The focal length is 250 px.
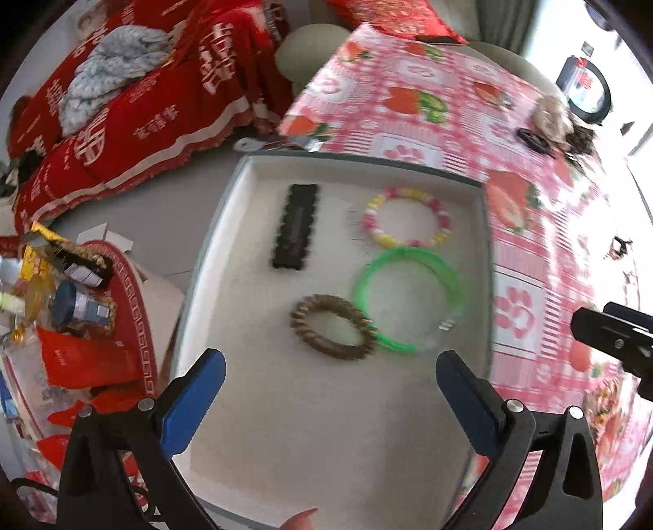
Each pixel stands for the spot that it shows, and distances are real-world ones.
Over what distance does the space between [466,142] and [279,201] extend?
225 millimetres

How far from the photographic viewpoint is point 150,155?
0.774 meters

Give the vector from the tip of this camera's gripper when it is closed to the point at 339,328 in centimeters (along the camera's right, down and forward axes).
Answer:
(0.7, 0.1, 4.6)

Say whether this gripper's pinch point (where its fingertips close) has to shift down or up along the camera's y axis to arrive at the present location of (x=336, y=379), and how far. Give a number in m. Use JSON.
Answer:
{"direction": "down", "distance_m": 0.036}

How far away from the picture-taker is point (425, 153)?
8.95 inches

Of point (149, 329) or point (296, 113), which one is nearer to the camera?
point (296, 113)

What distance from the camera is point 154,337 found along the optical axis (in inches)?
15.79

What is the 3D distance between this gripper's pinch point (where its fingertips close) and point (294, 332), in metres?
0.054

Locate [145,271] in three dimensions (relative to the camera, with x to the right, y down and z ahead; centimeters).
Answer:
(-48.0, -1.9, 53.3)

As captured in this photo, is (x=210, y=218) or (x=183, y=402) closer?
(x=183, y=402)

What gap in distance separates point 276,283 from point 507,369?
0.667 ft

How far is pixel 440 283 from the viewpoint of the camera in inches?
7.12

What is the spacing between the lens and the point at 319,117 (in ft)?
0.845

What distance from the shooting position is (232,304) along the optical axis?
7.41 inches

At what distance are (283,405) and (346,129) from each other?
27.8 centimetres

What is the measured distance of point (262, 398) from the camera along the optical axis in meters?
0.165

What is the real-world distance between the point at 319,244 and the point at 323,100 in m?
0.213

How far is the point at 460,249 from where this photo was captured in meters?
0.187

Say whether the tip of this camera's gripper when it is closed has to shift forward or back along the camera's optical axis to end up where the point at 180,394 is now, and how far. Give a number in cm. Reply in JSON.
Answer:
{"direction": "back", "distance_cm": 6.2}

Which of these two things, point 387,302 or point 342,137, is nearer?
point 387,302

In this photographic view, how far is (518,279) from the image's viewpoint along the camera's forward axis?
0.182m

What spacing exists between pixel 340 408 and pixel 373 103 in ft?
1.087

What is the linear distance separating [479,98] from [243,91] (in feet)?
2.407

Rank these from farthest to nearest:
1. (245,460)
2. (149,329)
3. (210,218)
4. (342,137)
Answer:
(210,218) → (149,329) → (342,137) → (245,460)

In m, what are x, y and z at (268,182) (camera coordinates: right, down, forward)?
(-0.057, -0.091, 0.220)

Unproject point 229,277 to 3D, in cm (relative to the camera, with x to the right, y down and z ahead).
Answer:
(-8.2, -0.1, 19.5)

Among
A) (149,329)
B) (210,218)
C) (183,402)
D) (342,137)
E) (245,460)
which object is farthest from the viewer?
(210,218)
